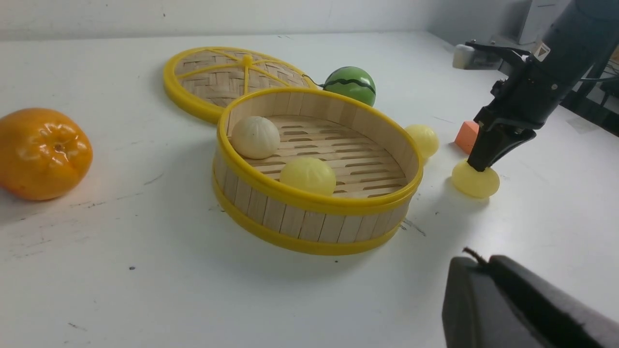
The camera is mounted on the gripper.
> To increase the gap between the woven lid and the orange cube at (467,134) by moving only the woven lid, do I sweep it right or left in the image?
left
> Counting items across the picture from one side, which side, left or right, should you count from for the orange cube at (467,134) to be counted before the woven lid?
right
